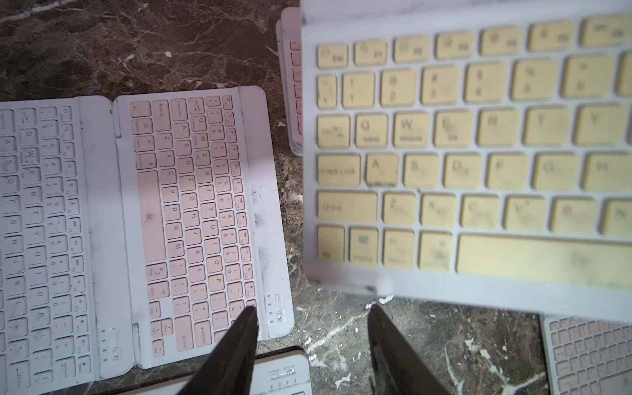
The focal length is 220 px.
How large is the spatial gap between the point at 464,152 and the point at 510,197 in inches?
0.92

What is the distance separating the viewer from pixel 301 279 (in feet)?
0.790

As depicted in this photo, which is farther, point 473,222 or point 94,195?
point 94,195

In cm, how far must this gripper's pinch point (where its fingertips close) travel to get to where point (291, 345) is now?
17.3

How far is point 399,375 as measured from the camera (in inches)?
2.54

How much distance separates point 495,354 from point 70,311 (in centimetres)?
45.5

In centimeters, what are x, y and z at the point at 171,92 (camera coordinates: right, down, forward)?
(-14.3, -9.5, 22.7)

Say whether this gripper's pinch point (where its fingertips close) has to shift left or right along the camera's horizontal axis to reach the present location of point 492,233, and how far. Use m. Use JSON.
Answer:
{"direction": "right", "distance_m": 0.074}

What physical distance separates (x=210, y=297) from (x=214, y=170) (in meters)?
0.118

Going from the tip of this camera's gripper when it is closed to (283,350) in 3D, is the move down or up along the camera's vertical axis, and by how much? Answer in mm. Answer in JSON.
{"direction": "down", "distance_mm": 105}

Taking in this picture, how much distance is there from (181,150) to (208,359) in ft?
0.677

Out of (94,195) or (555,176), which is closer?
(555,176)

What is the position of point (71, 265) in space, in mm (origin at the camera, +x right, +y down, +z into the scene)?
(-219, 63, 201)

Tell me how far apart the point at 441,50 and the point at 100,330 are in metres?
0.318

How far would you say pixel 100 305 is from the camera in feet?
0.665

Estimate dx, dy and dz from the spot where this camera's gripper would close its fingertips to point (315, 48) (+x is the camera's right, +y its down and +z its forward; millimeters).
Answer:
(2, -111, 5)

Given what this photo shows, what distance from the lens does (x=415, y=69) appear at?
0.091 meters

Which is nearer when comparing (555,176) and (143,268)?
(555,176)

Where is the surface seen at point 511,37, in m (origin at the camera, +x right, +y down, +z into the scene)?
(0.074, -0.053, 0.081)

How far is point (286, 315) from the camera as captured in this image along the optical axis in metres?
0.229

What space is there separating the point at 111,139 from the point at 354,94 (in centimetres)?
24.2

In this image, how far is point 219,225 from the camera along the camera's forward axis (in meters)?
0.226

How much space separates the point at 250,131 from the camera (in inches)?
9.30

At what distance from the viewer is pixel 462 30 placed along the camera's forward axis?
3.34 inches

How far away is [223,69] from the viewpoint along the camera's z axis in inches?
9.53
